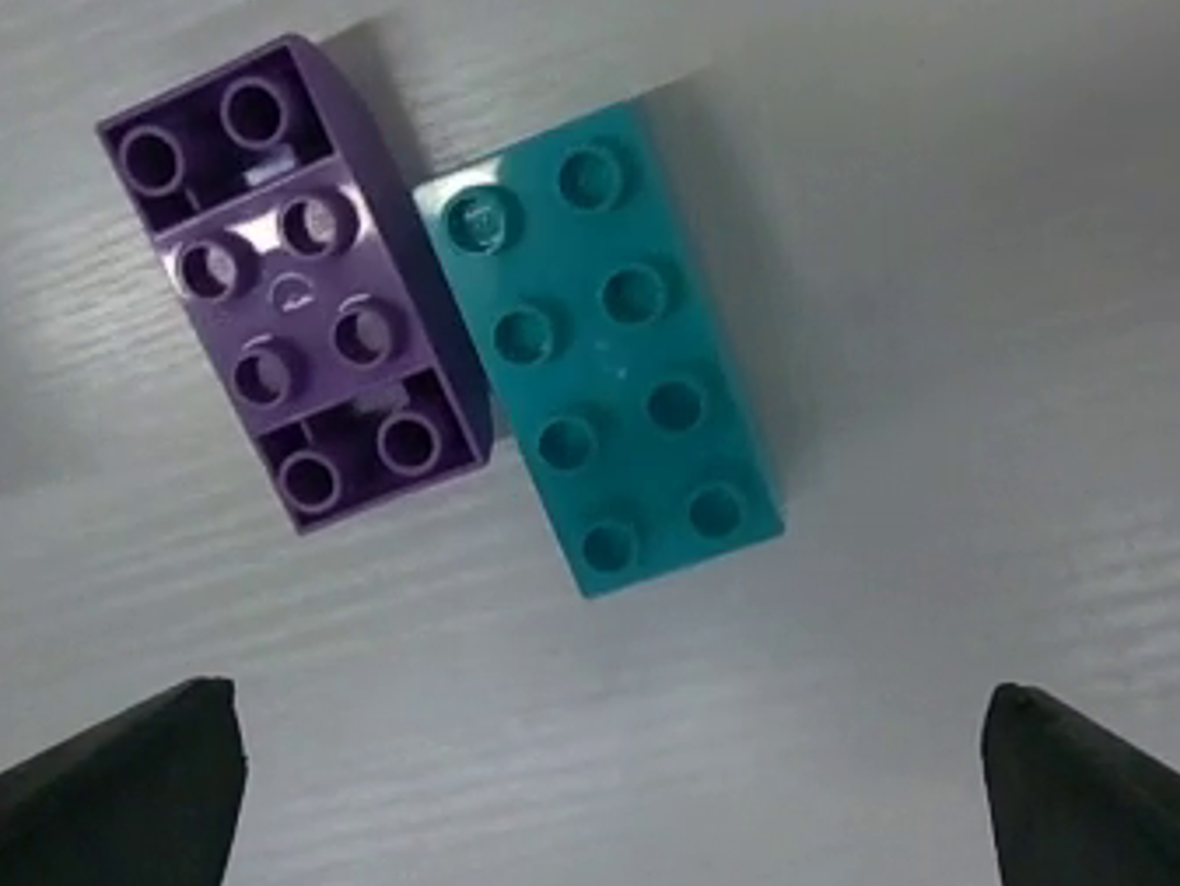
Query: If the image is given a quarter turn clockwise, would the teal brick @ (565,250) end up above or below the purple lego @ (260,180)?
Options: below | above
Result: below
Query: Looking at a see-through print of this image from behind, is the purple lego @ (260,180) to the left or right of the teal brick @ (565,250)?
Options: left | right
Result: right
